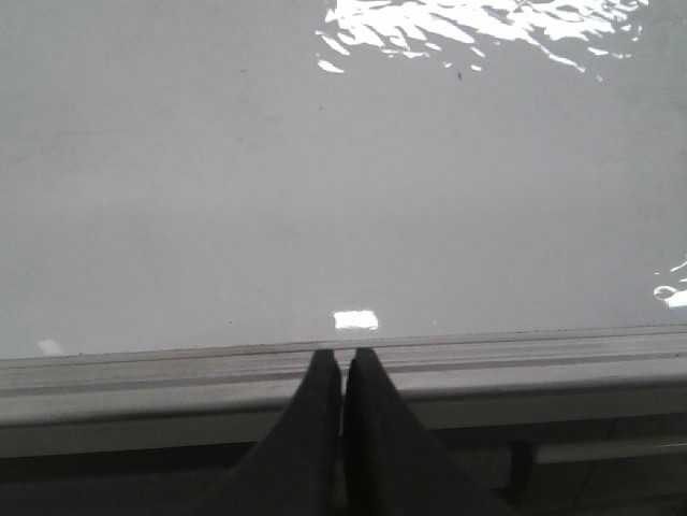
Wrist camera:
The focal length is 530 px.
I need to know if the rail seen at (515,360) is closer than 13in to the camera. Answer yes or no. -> yes
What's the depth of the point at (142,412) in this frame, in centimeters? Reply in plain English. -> From the lens, the point at (142,412) is about 16.1cm away.
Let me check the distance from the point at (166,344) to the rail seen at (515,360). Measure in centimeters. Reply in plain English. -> The straight-line distance between the point at (166,344) and the rail seen at (515,360) is 11.8cm.
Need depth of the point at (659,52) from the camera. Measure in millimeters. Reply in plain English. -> The distance from the camera to the point at (659,52) is 210mm.
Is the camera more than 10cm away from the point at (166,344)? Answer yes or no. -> yes
